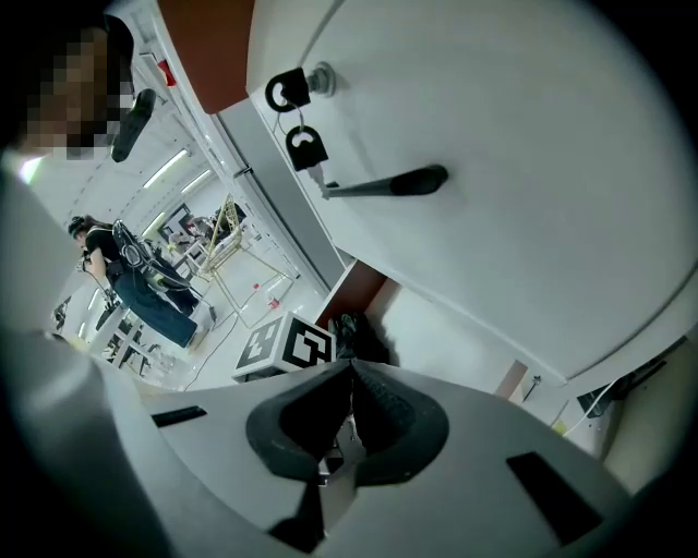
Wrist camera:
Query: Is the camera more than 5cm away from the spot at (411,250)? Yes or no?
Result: Yes.
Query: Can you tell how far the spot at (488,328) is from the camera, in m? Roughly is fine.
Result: I'd estimate 0.08m.
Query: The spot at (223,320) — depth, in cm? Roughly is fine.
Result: Close to 130cm.
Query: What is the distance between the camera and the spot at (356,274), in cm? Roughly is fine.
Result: I'd estimate 30cm.
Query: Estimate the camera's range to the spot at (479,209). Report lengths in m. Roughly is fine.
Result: About 0.05m from the camera.
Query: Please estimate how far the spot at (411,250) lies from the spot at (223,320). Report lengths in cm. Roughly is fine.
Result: Just about 177cm.
